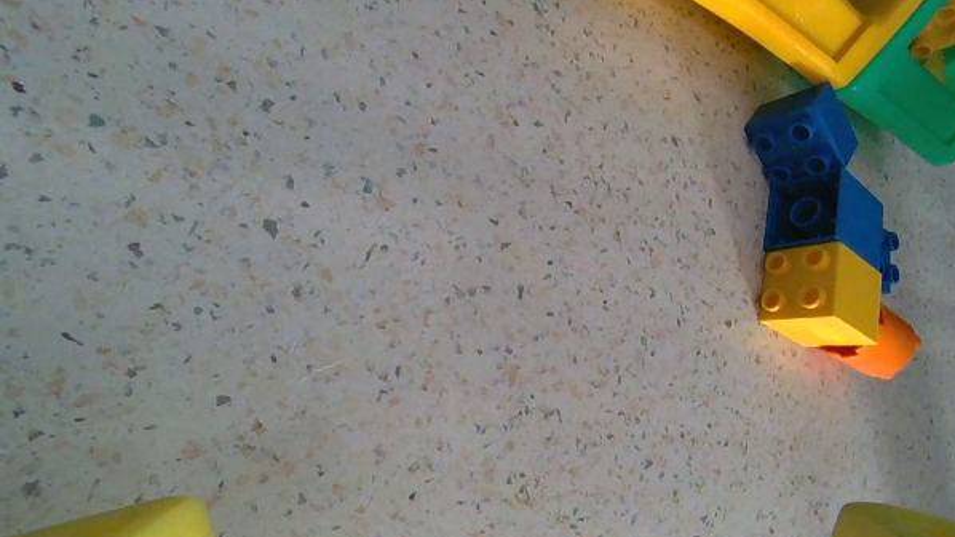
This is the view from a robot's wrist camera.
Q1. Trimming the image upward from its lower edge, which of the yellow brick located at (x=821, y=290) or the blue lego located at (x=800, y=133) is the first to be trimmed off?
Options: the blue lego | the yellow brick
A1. the yellow brick

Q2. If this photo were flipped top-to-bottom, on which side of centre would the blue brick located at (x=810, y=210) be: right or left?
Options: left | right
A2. right

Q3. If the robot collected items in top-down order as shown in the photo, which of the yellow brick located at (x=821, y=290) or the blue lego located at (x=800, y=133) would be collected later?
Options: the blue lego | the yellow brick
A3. the yellow brick

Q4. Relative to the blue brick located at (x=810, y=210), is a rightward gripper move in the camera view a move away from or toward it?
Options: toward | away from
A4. toward

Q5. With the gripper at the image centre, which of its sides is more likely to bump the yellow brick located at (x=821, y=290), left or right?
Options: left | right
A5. right

